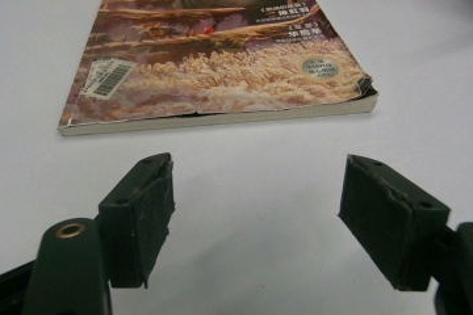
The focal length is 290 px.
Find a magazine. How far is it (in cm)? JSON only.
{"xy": [214, 72], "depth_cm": 19.1}
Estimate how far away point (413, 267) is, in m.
0.069
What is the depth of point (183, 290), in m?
0.113
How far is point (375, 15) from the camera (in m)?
0.262
